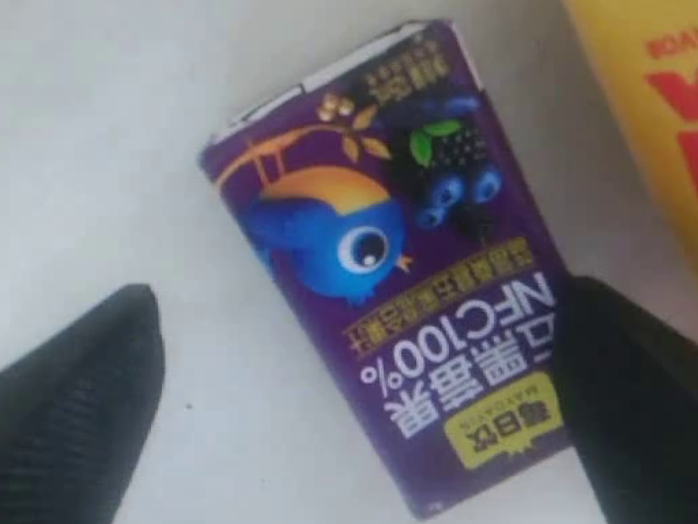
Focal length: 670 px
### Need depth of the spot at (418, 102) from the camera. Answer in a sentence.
Looking through the camera, the spot at (418, 102) is about 109 millimetres away.

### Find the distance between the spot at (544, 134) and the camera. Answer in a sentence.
Along the camera's viewing axis, the spot at (544, 134) is 142 millimetres out.

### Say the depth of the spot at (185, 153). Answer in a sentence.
In camera coordinates, the spot at (185, 153) has a depth of 144 millimetres.

